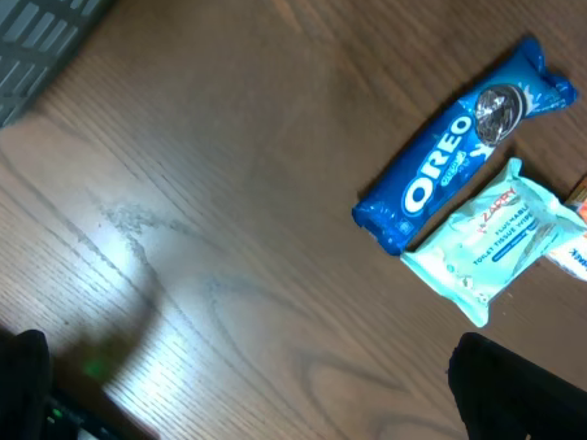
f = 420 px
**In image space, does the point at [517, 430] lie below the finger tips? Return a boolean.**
true

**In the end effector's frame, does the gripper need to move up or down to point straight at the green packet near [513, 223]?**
down

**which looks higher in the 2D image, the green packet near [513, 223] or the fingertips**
the green packet near [513, 223]

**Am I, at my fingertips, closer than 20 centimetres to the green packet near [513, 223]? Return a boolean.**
false

